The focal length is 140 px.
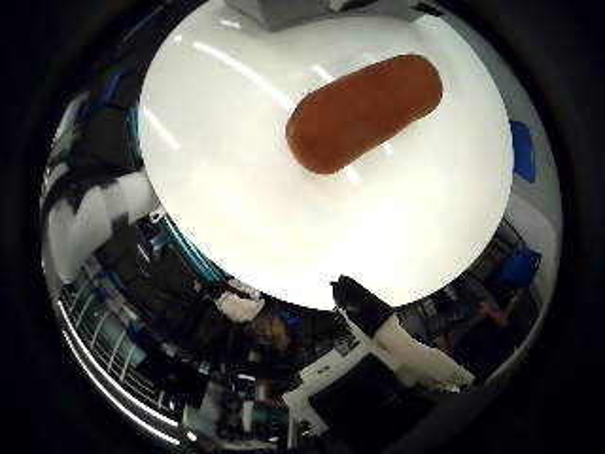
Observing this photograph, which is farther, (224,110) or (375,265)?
(375,265)

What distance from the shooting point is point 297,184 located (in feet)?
0.63

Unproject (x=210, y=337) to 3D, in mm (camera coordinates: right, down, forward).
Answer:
(-987, 1254, 1120)

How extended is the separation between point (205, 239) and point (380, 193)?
1.020 feet

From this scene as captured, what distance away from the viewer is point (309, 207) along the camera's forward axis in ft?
0.68

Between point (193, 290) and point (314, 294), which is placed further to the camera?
point (193, 290)

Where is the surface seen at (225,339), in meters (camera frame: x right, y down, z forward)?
(-0.812, 1.262, 1.158)

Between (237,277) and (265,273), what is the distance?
0.219ft

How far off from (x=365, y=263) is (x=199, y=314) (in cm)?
175.5

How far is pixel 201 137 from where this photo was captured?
0.536 ft

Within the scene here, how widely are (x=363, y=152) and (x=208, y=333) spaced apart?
199.9 cm

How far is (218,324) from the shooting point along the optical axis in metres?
1.27

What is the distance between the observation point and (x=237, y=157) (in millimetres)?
179

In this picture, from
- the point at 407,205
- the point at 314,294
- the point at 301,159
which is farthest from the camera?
the point at 314,294

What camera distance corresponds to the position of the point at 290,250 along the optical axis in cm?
23.9

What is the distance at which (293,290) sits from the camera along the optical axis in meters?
0.28

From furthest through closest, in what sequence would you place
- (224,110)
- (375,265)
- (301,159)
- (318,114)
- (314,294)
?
(314,294)
(375,265)
(224,110)
(301,159)
(318,114)

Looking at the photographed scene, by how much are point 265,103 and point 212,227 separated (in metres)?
0.21

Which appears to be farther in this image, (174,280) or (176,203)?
(174,280)

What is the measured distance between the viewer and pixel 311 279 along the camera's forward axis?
26.4cm

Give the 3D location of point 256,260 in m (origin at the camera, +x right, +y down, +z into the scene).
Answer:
(-0.081, 0.066, 0.250)

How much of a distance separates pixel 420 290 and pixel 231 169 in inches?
19.79

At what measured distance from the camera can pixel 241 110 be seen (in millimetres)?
151
